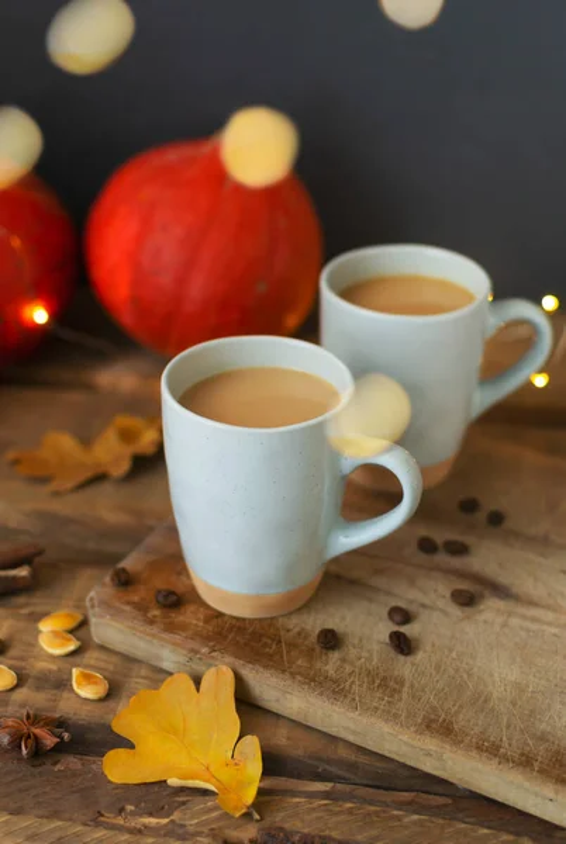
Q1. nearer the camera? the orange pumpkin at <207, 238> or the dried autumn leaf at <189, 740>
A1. Closer: the dried autumn leaf

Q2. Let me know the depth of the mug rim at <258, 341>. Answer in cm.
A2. Depth: 69.6 cm.

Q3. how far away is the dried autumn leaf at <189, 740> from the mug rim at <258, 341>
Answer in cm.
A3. roughly 19.0 cm

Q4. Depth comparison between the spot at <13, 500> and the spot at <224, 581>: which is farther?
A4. The farther one is the spot at <13, 500>.

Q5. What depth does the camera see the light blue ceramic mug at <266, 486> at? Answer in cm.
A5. Depth: 63.3 cm.

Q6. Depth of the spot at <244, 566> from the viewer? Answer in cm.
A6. The depth is 66.0 cm.

